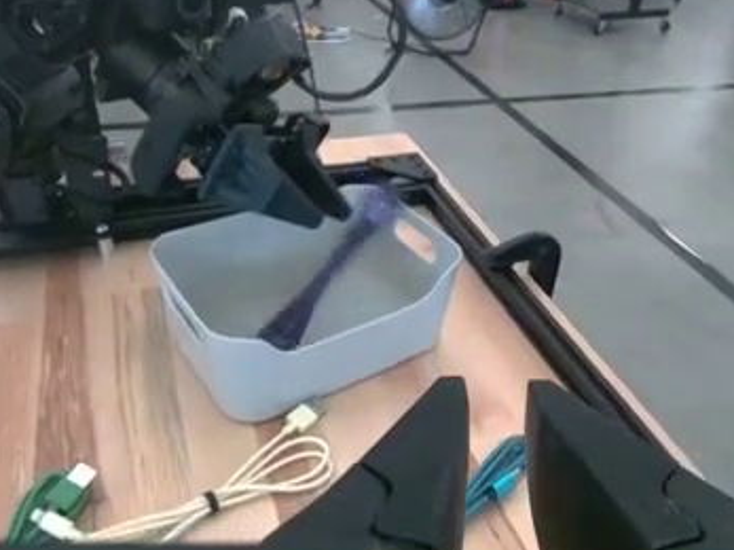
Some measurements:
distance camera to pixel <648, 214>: 256 cm
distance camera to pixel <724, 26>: 486 cm
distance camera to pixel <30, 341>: 53 cm
